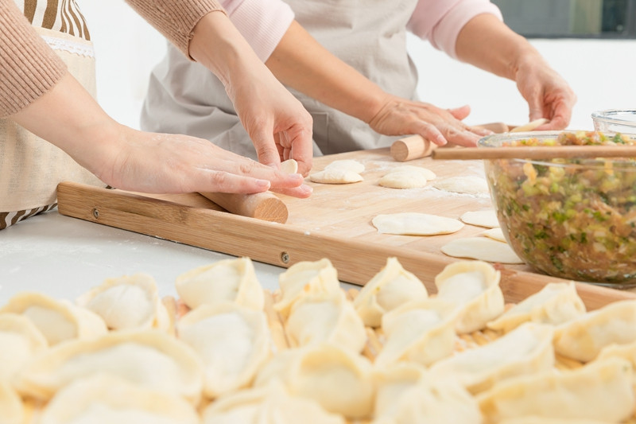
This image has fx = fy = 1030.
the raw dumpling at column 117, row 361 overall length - 0.094 m.
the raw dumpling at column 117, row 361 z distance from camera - 0.529 m.
